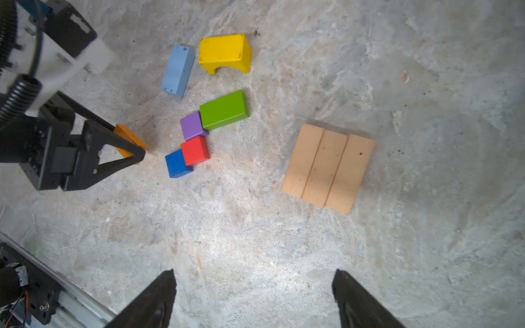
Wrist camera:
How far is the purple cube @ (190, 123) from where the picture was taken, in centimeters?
roughly 24.5 cm

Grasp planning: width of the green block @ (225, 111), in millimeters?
roughly 33 mm

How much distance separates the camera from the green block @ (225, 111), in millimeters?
roughly 231 mm

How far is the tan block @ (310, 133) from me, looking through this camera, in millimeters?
roughly 201 mm

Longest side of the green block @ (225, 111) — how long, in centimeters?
roughly 6.2 cm

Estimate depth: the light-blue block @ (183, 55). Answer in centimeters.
roughly 25.0 cm

